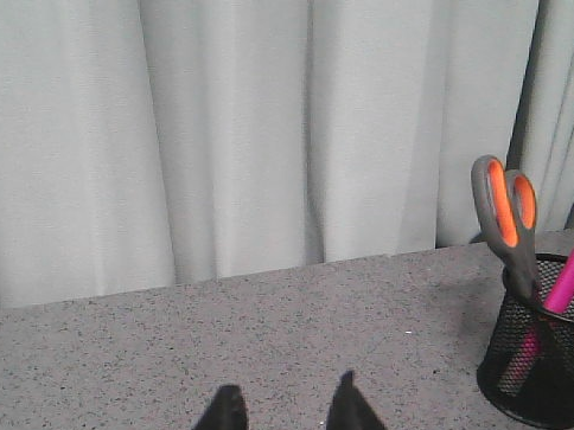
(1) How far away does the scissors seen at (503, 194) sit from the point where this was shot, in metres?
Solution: 0.405
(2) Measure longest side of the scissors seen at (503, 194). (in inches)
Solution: 3.5
